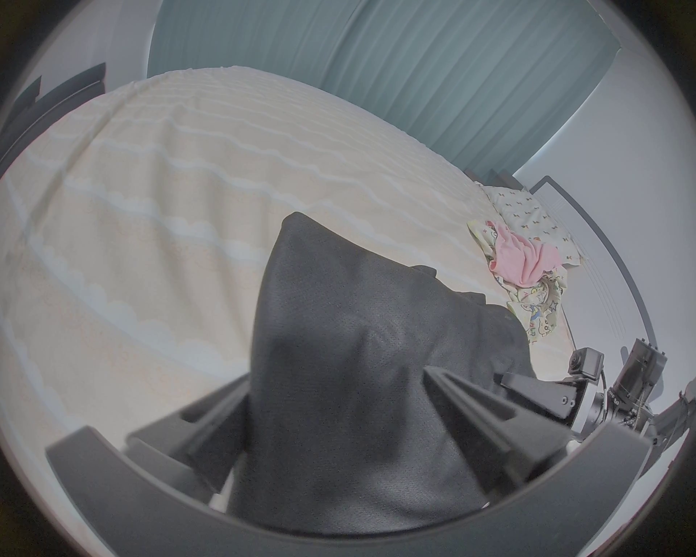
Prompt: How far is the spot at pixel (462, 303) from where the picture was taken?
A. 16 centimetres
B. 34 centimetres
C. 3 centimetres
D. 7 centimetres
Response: A

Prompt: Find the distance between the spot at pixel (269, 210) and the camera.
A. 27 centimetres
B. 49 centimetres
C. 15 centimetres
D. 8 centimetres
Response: C

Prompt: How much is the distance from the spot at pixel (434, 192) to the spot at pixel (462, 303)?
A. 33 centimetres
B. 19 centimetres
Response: A

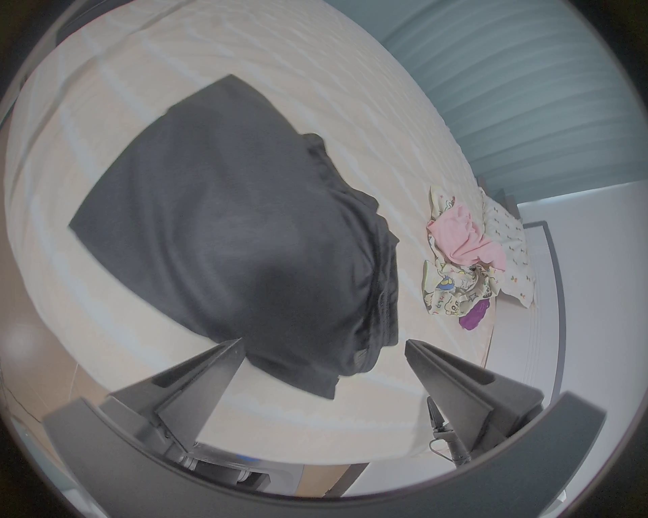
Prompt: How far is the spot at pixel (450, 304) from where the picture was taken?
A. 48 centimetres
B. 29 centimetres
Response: B

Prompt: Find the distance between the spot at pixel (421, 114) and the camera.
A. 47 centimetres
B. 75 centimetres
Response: A

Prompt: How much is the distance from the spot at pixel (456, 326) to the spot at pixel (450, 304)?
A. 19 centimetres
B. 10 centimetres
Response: A

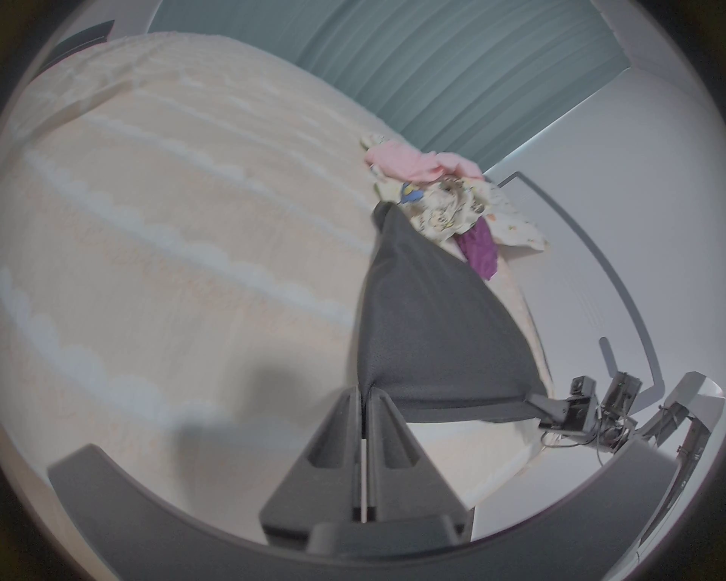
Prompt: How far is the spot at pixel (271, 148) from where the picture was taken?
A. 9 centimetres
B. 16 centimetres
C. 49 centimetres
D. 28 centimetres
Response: B

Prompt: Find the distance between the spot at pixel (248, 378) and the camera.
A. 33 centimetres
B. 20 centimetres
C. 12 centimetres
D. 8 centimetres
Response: D

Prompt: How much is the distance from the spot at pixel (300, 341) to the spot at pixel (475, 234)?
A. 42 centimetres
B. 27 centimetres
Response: A

